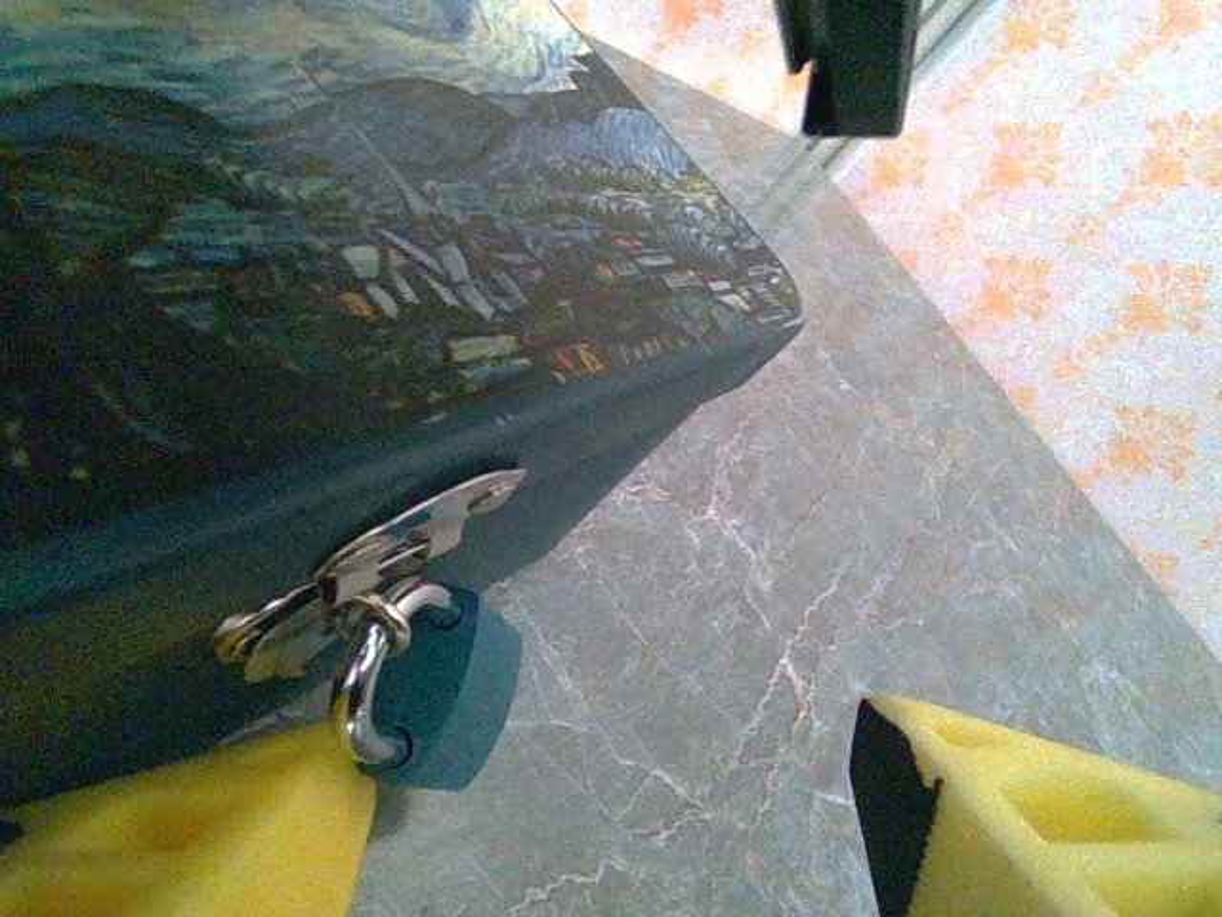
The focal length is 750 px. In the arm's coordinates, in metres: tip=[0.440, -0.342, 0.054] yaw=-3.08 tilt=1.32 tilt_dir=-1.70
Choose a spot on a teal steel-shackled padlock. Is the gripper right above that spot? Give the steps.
Teal steel-shackled padlock: pixel (443, 690)
Spot straight below the gripper: (462, 834)
Offset right in the picture ≈ -0.020 m
Offset up in the picture ≈ 0.003 m
Picture right, in the arm's axes = (cos(yaw), sin(yaw)) = (cos(-3.08), sin(-3.08)) = (-0.998, -0.062)
Picture up, in the arm's axes = (-sin(yaw), cos(yaw)) = (0.062, -0.998)
Move = offset right × picture right + offset up × picture up = -0.020 × (-0.998, -0.062) + 0.003 × (0.062, -0.998) = (0.020, -0.002) m
Target = tip + move = (0.440, -0.342) + (0.020, -0.002) = (0.460, -0.344) m
Length of the move = √(0.020² + (-0.002)²) = 0.02010 m
Lined up (within 0.02 m)? 0.02010 ≥ 0.02, so no
